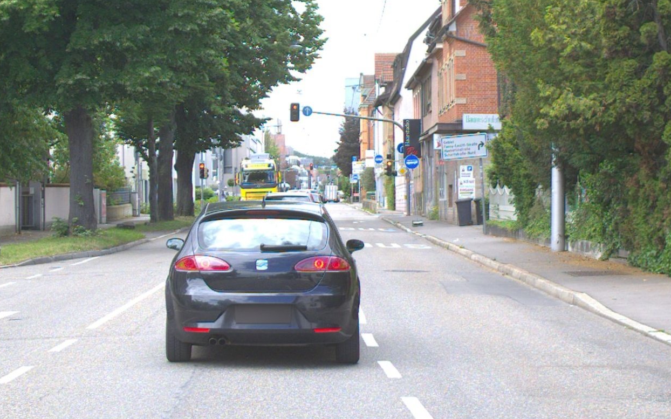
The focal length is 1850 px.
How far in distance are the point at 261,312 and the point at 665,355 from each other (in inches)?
189

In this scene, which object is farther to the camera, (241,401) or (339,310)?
(339,310)

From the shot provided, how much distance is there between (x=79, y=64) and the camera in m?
50.9

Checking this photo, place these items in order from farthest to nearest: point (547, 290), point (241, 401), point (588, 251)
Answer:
1. point (588, 251)
2. point (547, 290)
3. point (241, 401)

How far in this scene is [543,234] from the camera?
4755 cm

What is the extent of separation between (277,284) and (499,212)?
150 ft

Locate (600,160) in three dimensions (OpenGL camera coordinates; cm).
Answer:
(501, 91, -3510)

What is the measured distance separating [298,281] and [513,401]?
2.25 meters

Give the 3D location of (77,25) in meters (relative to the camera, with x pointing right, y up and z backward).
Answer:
(-7.18, 5.13, -51.43)

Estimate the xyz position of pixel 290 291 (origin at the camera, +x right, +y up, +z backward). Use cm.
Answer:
(-38, -68, -1537)

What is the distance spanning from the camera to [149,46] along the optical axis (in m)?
48.7

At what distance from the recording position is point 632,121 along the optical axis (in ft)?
92.3

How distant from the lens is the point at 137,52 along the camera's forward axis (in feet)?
160

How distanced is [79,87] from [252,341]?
3444 centimetres

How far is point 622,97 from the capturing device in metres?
28.8

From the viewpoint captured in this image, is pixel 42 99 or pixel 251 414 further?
pixel 42 99

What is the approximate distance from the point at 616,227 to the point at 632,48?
881 cm

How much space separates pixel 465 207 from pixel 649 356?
194 feet

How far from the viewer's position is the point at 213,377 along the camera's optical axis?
15.5m

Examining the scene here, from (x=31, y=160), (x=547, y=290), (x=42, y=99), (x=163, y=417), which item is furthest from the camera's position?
(x=31, y=160)

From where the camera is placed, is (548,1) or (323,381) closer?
(323,381)

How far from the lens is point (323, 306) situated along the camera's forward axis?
50.5 ft

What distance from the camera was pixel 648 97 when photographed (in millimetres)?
27736
